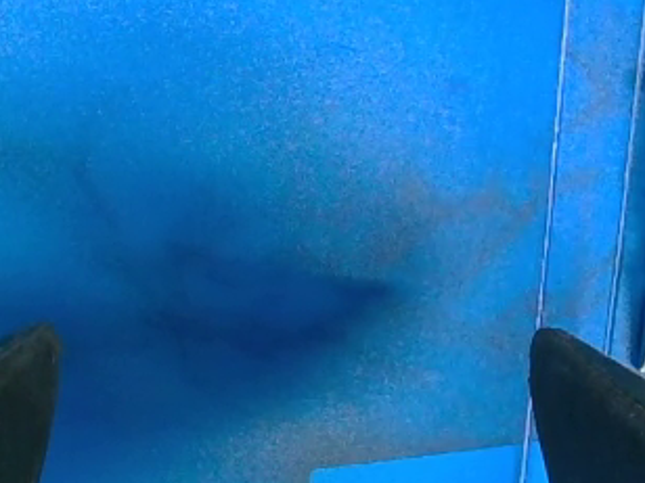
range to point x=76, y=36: 15.3cm
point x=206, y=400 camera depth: 17.3cm
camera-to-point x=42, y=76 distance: 15.4cm
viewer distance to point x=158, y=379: 17.0cm
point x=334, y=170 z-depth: 16.8cm
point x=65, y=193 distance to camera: 15.9cm
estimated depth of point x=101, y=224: 16.2cm
